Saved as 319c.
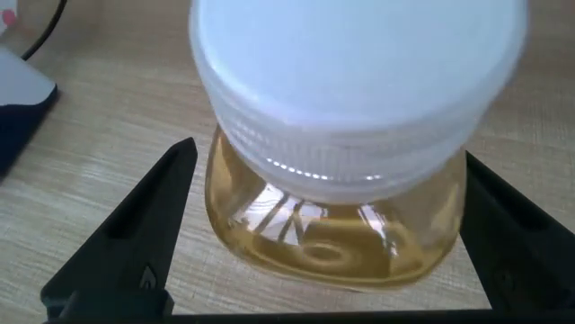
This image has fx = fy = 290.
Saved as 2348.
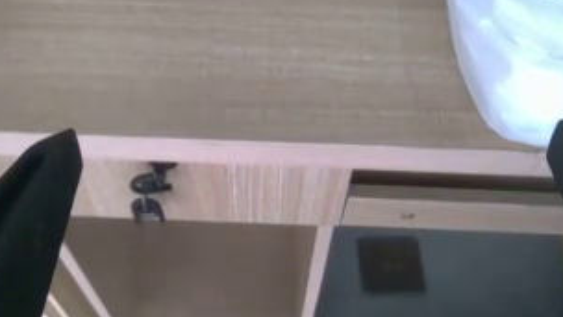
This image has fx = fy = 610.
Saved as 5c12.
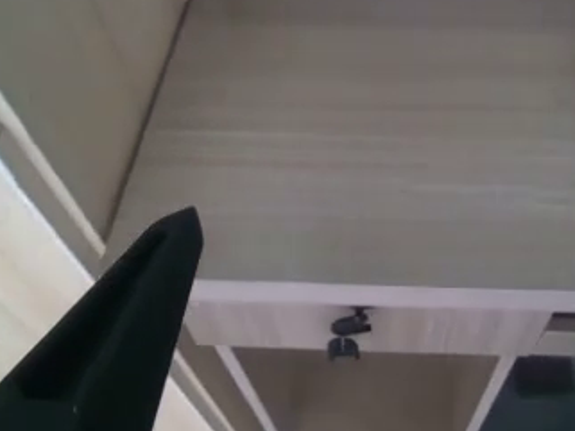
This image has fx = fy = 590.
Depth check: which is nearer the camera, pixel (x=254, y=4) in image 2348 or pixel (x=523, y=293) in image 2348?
The nearer one is pixel (x=254, y=4) in image 2348.
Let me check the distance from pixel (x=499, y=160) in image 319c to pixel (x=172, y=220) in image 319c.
Somewhere around 20.6 cm.
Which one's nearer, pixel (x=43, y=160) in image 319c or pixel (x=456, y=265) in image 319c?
Going with pixel (x=456, y=265) in image 319c.
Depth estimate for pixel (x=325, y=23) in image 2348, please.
45.0 cm from the camera.
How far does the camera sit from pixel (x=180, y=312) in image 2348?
Close to 87.8 cm.
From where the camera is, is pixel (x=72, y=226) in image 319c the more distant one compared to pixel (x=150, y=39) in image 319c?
No
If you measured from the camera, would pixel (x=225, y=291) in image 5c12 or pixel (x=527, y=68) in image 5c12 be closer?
The closer one is pixel (x=225, y=291) in image 5c12.
